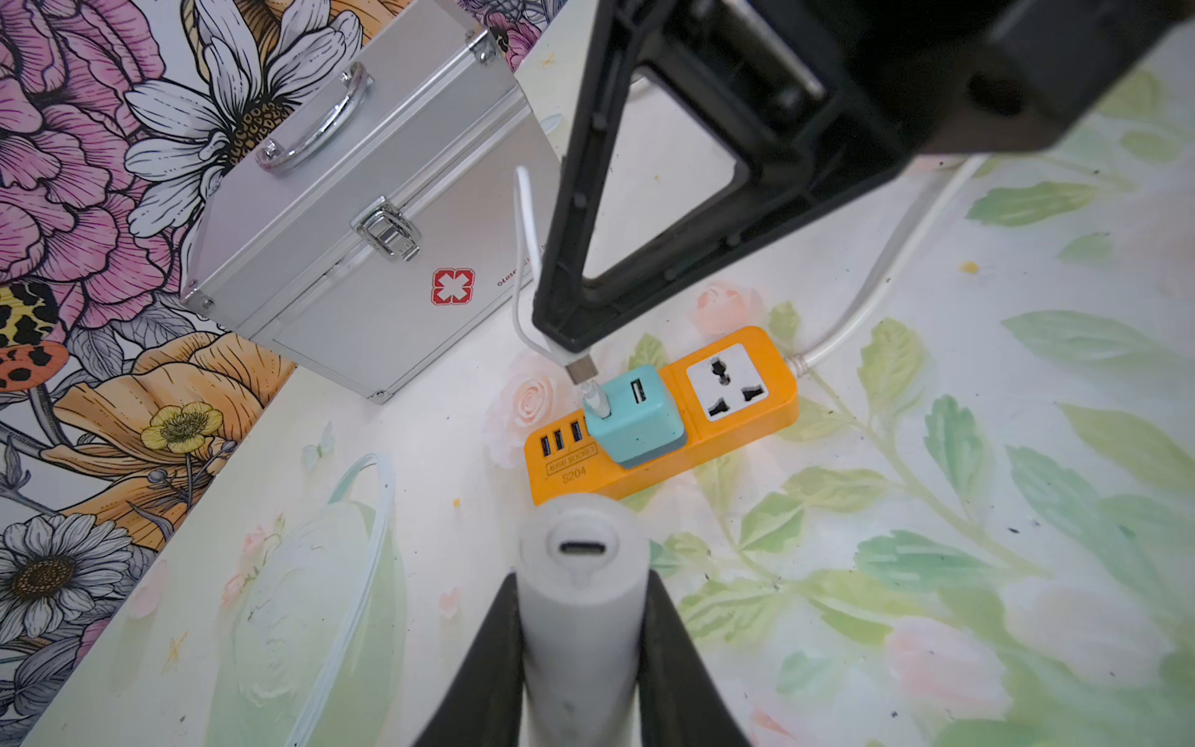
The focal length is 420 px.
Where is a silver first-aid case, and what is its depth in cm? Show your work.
Pixel: (350, 260)
Opposite edges: (253, 341), (521, 93)
Apparent size = sqrt((521 - 253)^2 + (341 - 93)^2) = 365 px
True size: about 24.7 cm
Distance from the camera = focal length * true size / apparent size = 420 * 24.7 / 365 = 28.4 cm
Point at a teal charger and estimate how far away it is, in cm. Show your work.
Pixel: (641, 431)
Opposite edges: (595, 439), (673, 399)
Apparent size = sqrt((673 - 595)^2 + (439 - 399)^2) = 88 px
True size: about 4.1 cm
Distance from the camera = focal length * true size / apparent size = 420 * 4.1 / 88 = 19.6 cm
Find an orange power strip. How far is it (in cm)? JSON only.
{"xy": [579, 468], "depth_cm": 24.6}
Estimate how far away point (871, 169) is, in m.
0.079
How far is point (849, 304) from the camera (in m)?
0.253
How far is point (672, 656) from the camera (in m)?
0.065
